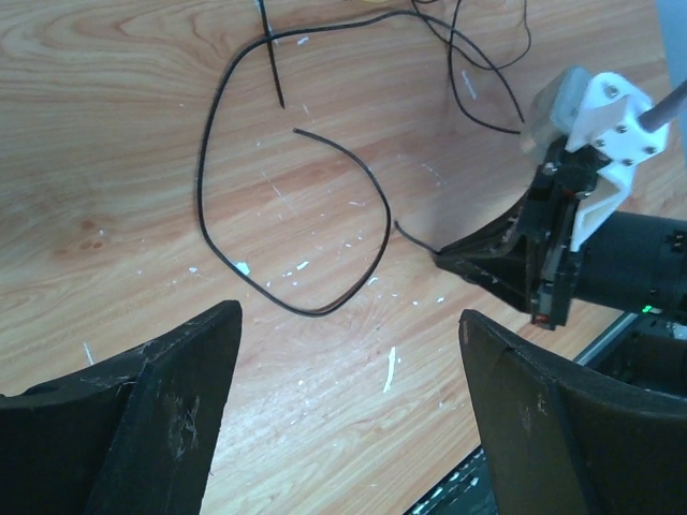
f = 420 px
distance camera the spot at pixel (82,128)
21.8 centimeters
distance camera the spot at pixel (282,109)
27.5 centimeters
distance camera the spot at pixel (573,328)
44.1 centimeters
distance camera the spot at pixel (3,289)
20.1 centimeters
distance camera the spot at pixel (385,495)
31.6 centimeters
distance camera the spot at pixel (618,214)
23.6 centimeters
